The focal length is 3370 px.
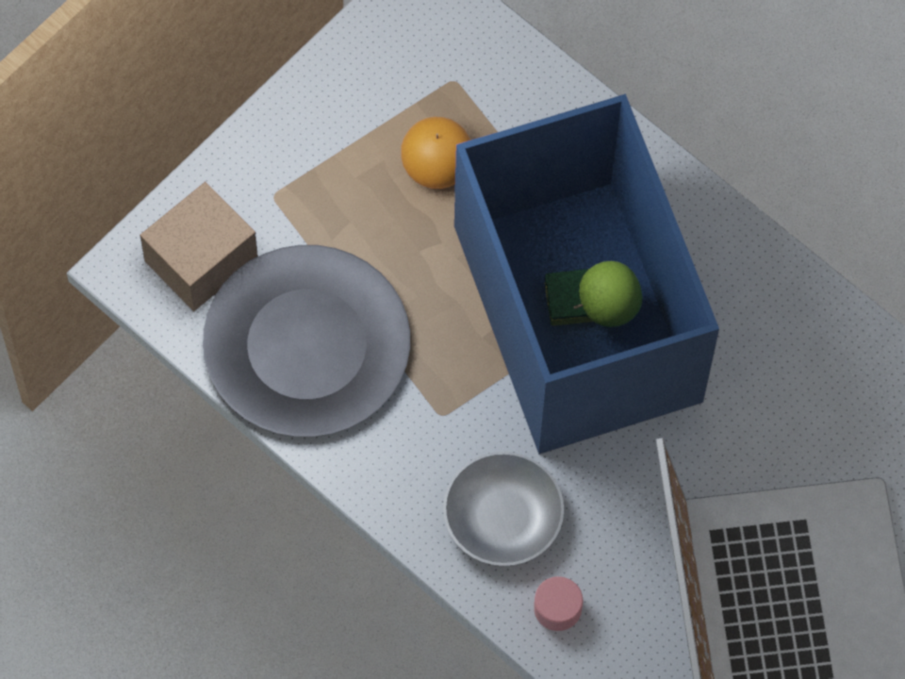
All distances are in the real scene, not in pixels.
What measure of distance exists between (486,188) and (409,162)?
110 mm

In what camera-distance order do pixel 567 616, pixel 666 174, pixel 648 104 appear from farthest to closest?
1. pixel 648 104
2. pixel 666 174
3. pixel 567 616

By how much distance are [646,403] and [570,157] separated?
298 millimetres

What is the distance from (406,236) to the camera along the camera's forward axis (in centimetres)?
393.4

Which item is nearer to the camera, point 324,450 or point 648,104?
point 324,450

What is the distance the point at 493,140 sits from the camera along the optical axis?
3742 mm

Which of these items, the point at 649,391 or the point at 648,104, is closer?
the point at 649,391

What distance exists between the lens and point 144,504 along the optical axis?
178.23 inches

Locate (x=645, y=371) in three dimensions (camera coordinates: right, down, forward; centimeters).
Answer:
(21.2, 3.5, 369.9)

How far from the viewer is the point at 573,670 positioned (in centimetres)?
373.5

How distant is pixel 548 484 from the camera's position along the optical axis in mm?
3798

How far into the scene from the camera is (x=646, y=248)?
12.705ft

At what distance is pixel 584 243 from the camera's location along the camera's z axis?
393.0 centimetres

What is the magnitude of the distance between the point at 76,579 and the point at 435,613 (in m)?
0.479

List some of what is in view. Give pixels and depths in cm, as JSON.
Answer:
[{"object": "cylinder", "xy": [558, 604], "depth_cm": 373.0}, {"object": "box", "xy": [198, 245], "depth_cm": 384.3}]

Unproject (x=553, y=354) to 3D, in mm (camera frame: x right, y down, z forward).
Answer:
(117, 17, 3876)

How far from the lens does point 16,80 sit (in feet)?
12.535

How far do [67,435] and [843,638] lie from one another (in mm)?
1277
